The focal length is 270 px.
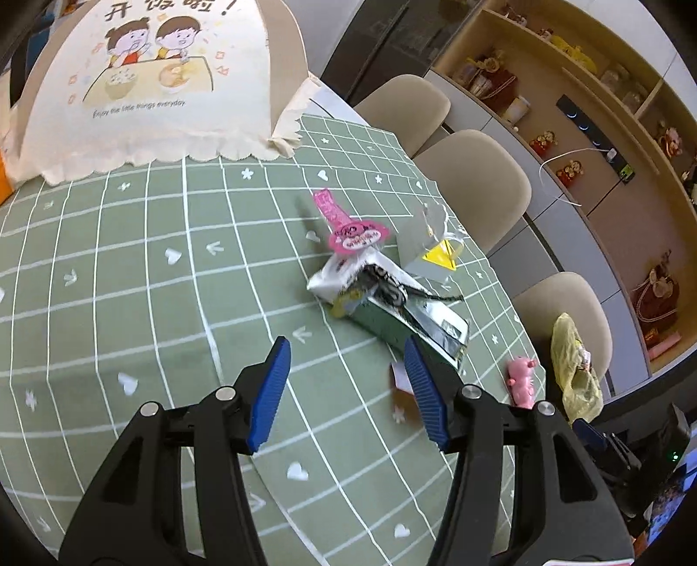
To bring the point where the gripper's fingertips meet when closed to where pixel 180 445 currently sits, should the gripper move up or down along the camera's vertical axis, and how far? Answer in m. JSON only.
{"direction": "down", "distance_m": 0.017}

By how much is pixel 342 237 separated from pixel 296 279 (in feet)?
0.177

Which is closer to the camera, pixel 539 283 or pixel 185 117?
pixel 185 117

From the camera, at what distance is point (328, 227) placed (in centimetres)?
28.1

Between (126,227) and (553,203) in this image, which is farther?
(553,203)

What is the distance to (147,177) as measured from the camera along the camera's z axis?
0.203m

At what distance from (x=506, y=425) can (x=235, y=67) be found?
0.389m

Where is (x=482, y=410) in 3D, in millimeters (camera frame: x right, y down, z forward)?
(40, 39, 65)

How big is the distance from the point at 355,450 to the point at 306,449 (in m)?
0.038

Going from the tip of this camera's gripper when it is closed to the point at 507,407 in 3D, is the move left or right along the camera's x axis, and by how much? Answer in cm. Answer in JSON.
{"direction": "right", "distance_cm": 5.4}

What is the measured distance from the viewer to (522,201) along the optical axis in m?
0.717

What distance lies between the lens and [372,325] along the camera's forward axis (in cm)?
22.3

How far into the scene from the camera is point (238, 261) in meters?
0.212

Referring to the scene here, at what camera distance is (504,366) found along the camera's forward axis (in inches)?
11.81

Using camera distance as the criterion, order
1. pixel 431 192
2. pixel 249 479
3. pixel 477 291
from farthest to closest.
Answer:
pixel 431 192
pixel 477 291
pixel 249 479

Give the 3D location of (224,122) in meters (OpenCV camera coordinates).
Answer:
(-0.147, -0.189, 0.260)

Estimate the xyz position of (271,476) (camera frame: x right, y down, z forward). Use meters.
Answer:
(-0.049, 0.132, 0.136)

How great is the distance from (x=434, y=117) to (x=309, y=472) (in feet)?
3.883

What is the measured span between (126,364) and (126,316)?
0.036 m

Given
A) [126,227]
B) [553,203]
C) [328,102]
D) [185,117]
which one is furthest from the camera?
[553,203]

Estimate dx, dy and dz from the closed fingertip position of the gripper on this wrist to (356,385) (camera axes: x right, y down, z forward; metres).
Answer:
(0.009, 0.051, 0.072)

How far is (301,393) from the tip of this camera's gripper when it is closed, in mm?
76

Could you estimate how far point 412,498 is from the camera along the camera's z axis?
0.531ft

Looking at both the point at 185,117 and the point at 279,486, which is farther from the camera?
the point at 185,117

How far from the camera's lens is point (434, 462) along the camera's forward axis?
0.189 metres

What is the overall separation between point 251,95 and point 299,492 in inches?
15.87

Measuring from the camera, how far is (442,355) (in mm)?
218
